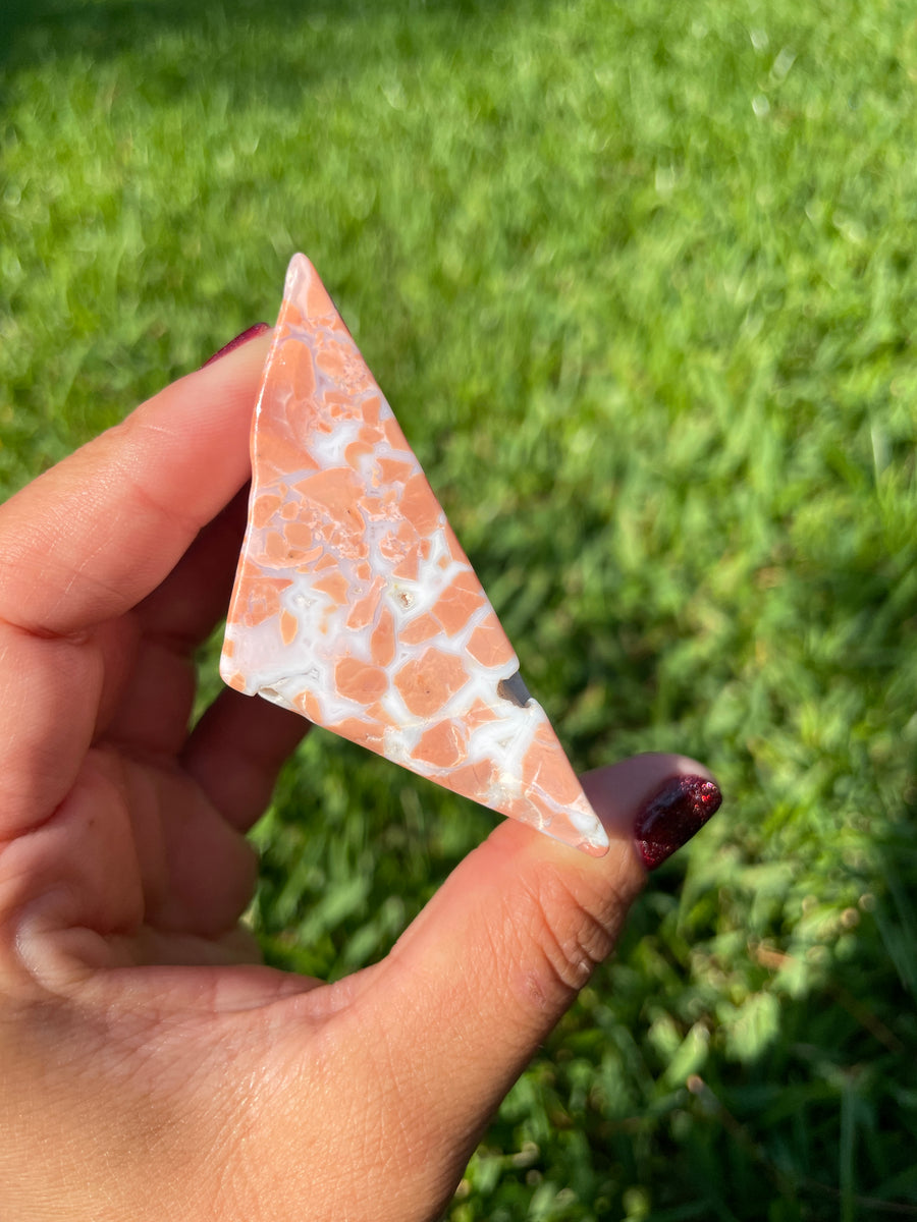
From this vantage point, how far off is the triangular agate stone? A rough figure will do. I'd estimate 14 centimetres.
Camera-to-spot at (402,671) range? A rough figure will do. I'd estimate 14 centimetres.
From where the camera sits, does the spot at (828,772) lie nearer than the spot at (313,519)? Return a boolean. false
the depth at the spot at (810,760)? A rough figure will do. Roughly 19 centimetres from the viewpoint.
